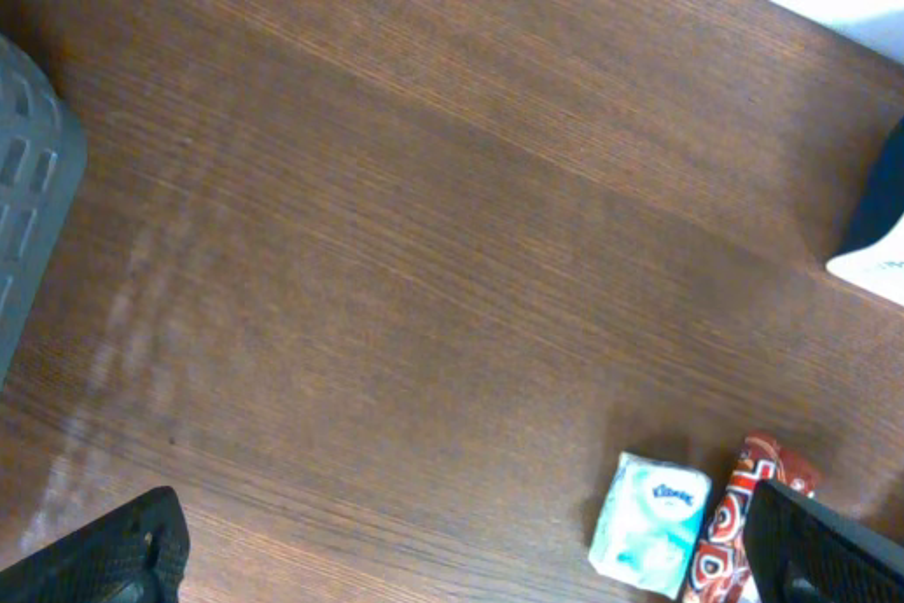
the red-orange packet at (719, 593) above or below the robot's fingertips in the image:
below
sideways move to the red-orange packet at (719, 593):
right by 15.0cm
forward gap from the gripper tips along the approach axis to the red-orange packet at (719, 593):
16.0cm
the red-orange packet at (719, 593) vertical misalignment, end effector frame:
down by 22.6cm
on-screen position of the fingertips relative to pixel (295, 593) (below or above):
above
